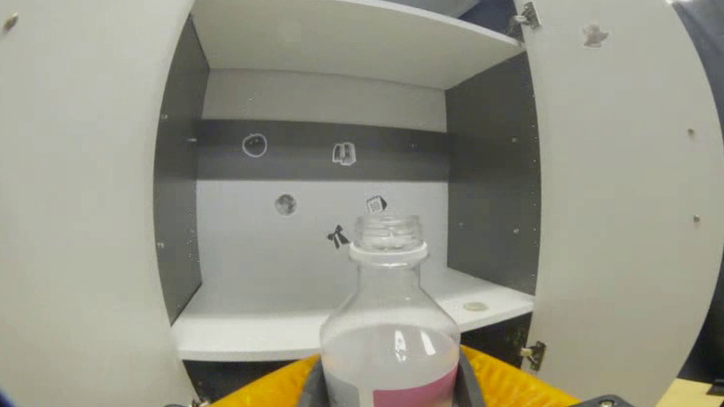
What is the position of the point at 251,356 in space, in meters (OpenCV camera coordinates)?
(-0.118, 0.183, 0.280)

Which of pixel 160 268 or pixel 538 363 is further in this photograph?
pixel 538 363

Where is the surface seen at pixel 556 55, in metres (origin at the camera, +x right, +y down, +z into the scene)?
(0.286, -0.250, 0.351)

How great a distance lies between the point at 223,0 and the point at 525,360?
76.0 cm

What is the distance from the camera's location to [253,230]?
0.554 m

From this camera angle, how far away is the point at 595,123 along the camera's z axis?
1.019 ft

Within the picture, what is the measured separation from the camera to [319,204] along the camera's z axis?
595mm

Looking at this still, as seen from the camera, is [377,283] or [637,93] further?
[637,93]

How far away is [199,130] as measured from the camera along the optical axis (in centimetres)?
50.7

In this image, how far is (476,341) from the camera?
549 millimetres

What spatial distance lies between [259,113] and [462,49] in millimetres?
394

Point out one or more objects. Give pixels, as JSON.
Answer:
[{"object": "bottle", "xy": [389, 348]}]

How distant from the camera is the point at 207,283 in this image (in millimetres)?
522

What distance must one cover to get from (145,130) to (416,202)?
541 millimetres

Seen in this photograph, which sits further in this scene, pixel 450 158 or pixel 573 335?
pixel 450 158

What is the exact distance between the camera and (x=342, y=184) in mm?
610

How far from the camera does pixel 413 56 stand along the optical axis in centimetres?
50.2

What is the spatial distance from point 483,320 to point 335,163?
1.360ft
